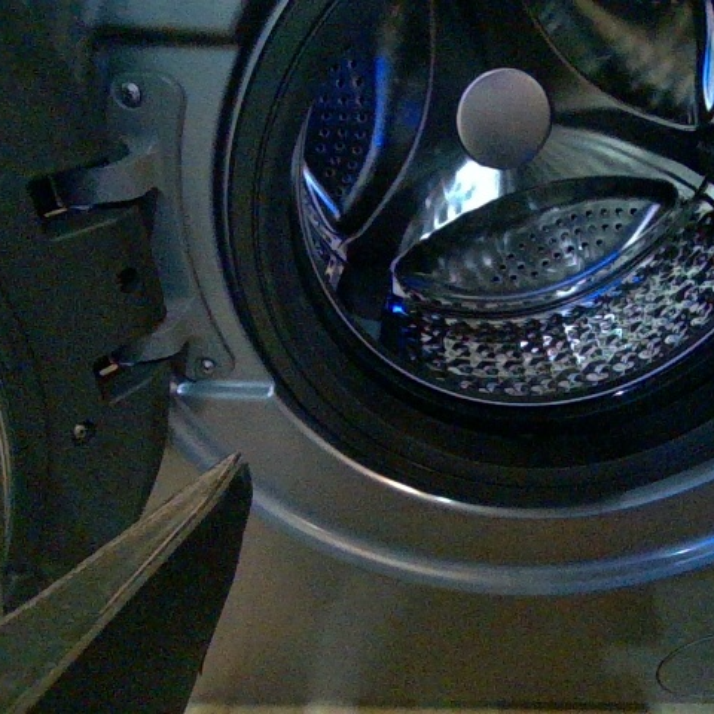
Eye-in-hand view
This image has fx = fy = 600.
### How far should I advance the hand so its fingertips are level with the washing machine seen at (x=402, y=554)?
~22cm

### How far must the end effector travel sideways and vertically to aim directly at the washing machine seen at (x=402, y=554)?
Left: 3cm; down: 26cm

